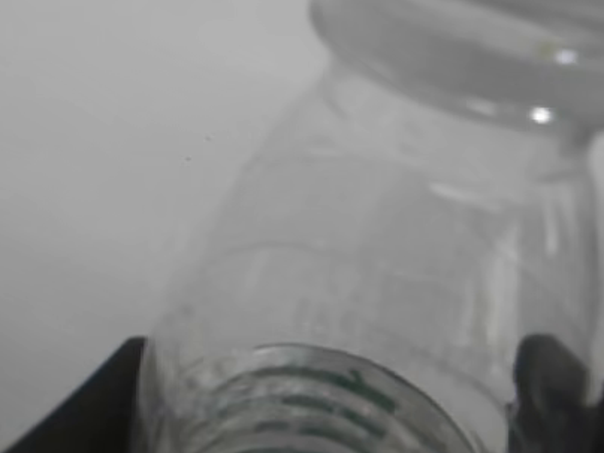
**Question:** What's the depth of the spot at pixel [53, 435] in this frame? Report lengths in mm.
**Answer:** 92 mm

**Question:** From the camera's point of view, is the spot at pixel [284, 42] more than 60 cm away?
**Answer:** no

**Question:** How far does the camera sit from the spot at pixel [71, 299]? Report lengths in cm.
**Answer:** 21.6 cm

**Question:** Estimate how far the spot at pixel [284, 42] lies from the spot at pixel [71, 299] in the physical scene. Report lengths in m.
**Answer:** 0.193 m

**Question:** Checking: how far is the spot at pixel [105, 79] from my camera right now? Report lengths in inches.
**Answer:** 12.2 in

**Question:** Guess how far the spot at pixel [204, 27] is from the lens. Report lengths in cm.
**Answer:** 36.1 cm

